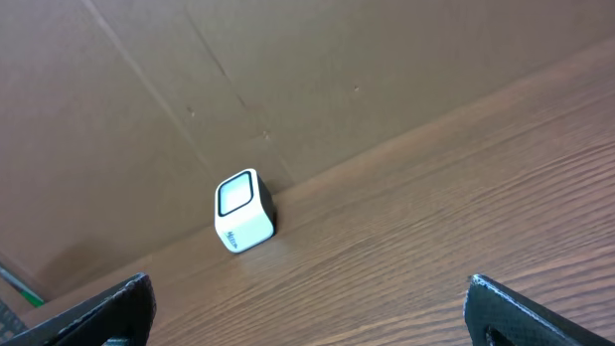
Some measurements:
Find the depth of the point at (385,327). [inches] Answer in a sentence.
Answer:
The point at (385,327) appears at a camera distance of 11.4 in.
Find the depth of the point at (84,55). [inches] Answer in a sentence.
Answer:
The point at (84,55) appears at a camera distance of 23.0 in.
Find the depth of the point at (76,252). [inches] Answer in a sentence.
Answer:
The point at (76,252) appears at a camera distance of 31.3 in.
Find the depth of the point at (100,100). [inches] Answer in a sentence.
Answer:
The point at (100,100) appears at a camera distance of 24.4 in.
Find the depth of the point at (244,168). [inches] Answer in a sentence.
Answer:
The point at (244,168) appears at a camera distance of 26.2 in.
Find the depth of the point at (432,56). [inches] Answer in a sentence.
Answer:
The point at (432,56) appears at a camera distance of 21.7 in.
